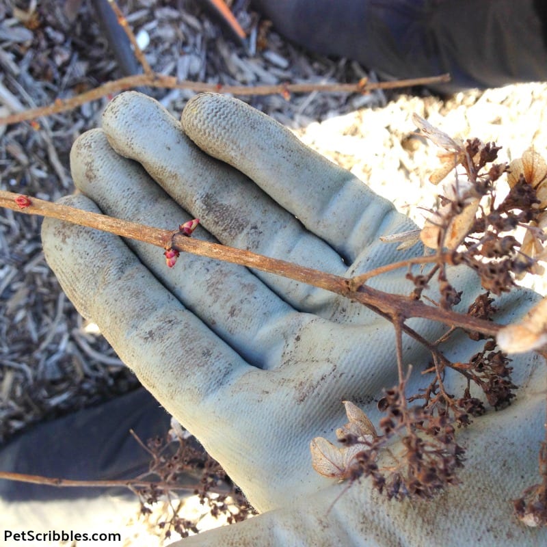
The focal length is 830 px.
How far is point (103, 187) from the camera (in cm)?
34.6
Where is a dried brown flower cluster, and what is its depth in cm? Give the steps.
Pixel: (178, 470)
Opposite edges: (141, 443), (238, 521)
Size in the image = sqrt((238 - 141)^2 + (521 - 443)^2) = 124 px
Physical size: about 5.8 cm
Distance from the camera = focal length * physical size / size in the image = 830 * 5.8 / 124 = 38.8 cm
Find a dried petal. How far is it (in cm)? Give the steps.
Pixel: (452, 227)
Opposite edges: (422, 242), (478, 208)
Size in the image = sqrt((478 - 422)^2 + (242 - 208)^2) = 66 px
Physical size: about 1.9 cm
Distance from the camera = focal length * physical size / size in the image = 830 * 1.9 / 66 = 23.9 cm
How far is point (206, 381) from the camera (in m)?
0.314
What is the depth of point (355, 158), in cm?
50.0
